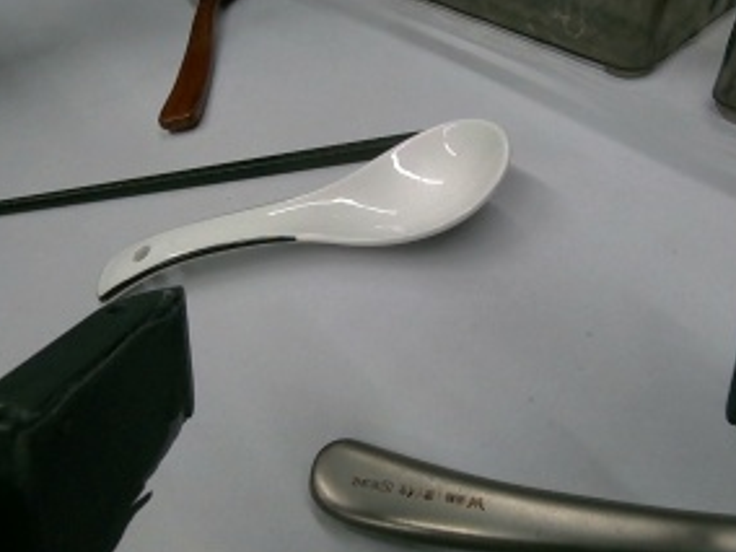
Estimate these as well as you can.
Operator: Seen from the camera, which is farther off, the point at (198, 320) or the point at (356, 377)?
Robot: The point at (198, 320) is farther.
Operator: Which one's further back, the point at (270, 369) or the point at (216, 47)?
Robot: Looks like the point at (216, 47).
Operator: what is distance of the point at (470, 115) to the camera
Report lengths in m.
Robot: Its depth is about 0.205 meters.
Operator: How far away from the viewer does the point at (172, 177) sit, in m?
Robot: Roughly 0.215 meters from the viewpoint.
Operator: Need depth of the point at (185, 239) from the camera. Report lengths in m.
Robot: Its depth is about 0.172 meters.
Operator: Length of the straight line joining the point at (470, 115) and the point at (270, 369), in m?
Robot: 0.117 meters
